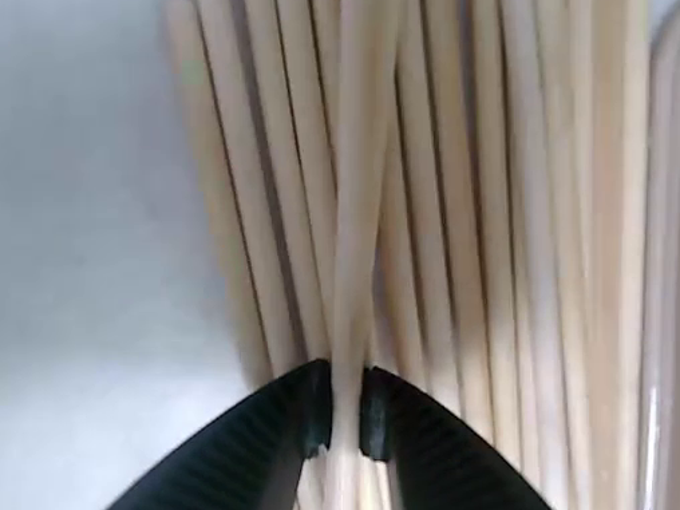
pixel (304, 209) depth ... 13.5 centimetres
pixel (288, 213) depth estimate ... 13.5 centimetres
dist pixel (288, 213) to pixel (214, 248) ... 1.8 centimetres
depth of pixel (214, 248) ... 13.3 centimetres
depth order pixel (332, 376) vs pixel (222, 493) - farther ... Pixel (332, 376)
